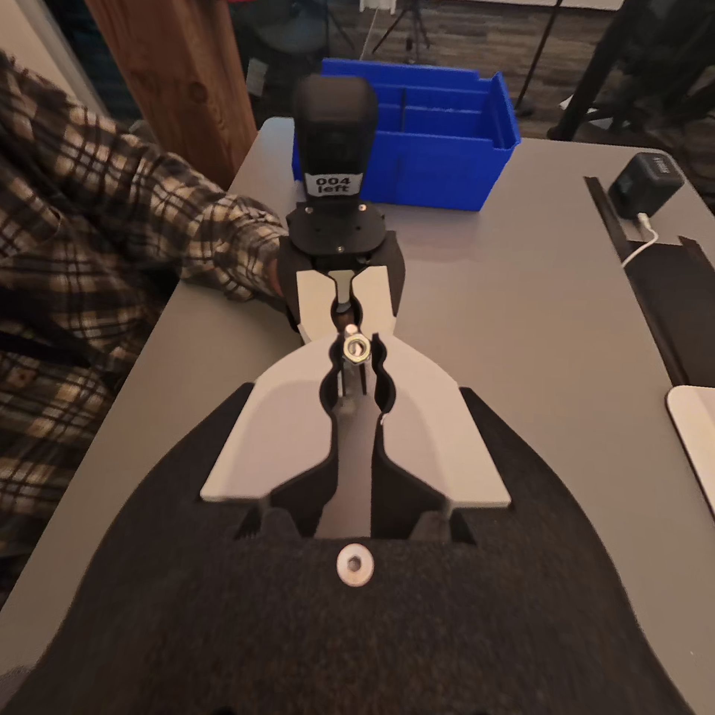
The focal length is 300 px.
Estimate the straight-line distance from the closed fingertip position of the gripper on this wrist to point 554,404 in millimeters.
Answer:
269

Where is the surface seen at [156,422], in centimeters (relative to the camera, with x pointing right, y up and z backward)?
(-19.4, -6.3, -28.9)

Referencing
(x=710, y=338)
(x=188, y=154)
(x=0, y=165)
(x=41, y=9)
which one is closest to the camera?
(x=0, y=165)

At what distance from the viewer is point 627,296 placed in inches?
15.07

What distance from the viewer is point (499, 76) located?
1.493 feet

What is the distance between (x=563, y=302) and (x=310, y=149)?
0.36 m

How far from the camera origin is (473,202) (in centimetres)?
44.5

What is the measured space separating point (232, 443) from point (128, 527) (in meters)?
0.02

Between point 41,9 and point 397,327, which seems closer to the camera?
point 397,327

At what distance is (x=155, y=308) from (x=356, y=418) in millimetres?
345

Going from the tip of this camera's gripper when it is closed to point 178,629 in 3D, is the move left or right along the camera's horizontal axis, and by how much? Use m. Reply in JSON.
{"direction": "left", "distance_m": 0.025}

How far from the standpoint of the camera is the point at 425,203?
1.494ft

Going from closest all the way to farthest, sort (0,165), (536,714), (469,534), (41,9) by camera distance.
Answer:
(536,714)
(469,534)
(0,165)
(41,9)

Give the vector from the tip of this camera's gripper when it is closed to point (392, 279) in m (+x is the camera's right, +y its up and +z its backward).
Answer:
(0.025, 0.047, -0.070)

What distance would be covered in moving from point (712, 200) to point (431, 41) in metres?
2.75

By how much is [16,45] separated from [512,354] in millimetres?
2445

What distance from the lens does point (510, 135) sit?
384 mm

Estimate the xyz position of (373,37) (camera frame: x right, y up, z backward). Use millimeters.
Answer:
(152, 3065, -2876)

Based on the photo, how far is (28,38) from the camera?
139.2 centimetres

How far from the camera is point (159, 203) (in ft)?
1.09

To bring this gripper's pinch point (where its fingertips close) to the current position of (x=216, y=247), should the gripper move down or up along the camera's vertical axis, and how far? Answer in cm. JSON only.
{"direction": "up", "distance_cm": 11.0}

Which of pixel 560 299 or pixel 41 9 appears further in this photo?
pixel 41 9

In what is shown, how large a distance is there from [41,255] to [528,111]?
2980 mm

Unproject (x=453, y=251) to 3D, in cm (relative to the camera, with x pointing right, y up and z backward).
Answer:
(13.3, 14.8, -41.7)

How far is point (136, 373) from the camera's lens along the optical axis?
314mm

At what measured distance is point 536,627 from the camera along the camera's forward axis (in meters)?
0.04

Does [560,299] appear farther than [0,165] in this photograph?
Yes
